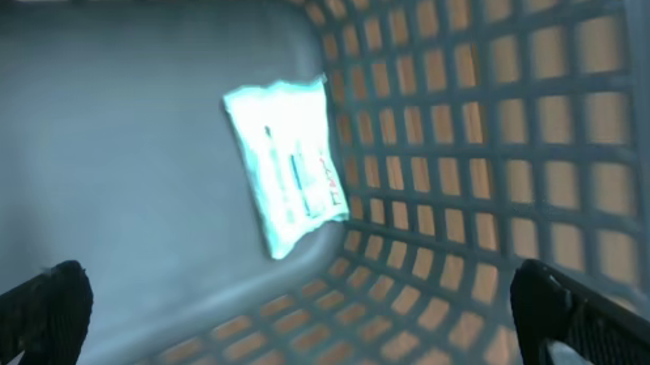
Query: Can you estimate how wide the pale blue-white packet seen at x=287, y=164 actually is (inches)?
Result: I'd put it at 2.7 in.
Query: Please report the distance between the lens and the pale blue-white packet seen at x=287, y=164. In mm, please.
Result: The depth is 325 mm.
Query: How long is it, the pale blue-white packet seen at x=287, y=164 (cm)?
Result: Around 11.6 cm, longest side.
